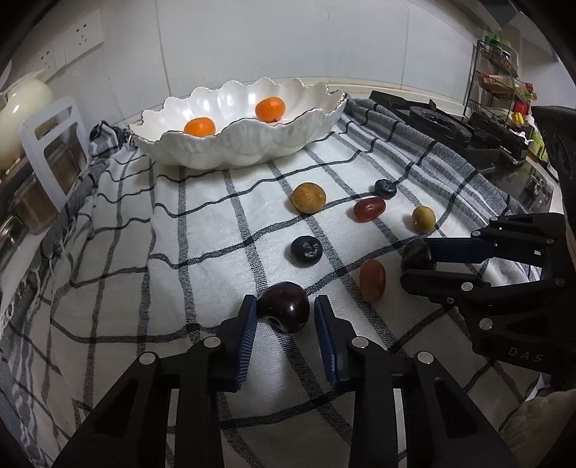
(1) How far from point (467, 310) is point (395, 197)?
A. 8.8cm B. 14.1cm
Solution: B
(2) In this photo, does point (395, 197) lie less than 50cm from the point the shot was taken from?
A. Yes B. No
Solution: A
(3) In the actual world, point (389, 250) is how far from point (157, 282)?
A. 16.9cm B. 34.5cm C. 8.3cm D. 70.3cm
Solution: A
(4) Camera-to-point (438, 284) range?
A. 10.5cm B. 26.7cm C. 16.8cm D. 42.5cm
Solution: A
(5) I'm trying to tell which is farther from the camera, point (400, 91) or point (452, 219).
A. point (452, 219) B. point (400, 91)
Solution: B
